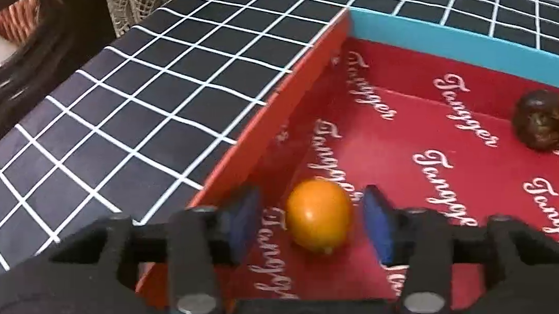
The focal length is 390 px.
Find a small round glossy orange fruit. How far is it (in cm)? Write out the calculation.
Position in the image: (317, 209)
Edges: (311, 251), (324, 179)
Span in the image = sqrt((324 - 311)**2 + (251 - 179)**2) = 73 px
True span ~ 3.3 cm
Distance = focal length * true span / span in the image = 390 * 3.3 / 73 = 17.6 cm
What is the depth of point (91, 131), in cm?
25.0
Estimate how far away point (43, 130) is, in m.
0.25
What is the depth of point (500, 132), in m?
0.23
